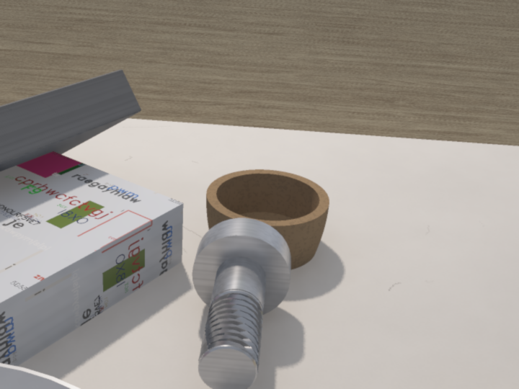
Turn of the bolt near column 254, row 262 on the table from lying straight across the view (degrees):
87 degrees
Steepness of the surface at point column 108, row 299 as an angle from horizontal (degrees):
90 degrees
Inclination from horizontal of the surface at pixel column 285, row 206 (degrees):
81 degrees
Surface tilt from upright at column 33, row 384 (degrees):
21 degrees
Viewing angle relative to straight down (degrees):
63 degrees
